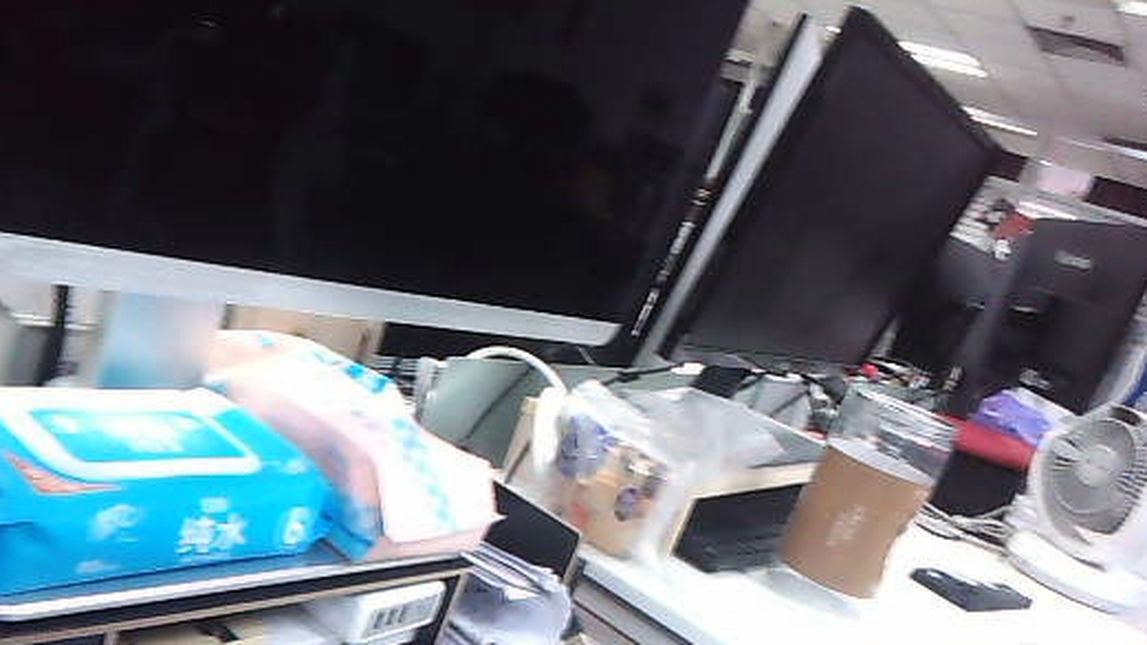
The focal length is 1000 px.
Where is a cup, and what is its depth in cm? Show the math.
Pixel: (888, 450)
Edges: (825, 584), (907, 403)
Size in pixels = sqrt((907 - 825)^2 + (584 - 403)^2) = 199 px
True size ≈ 18.3 cm
Depth = focal length * true size / size in pixels = 1000 * 18.3 / 199 = 92.0 cm
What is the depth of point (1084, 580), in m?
1.514
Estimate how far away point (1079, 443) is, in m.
1.618
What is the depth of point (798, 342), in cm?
112.6
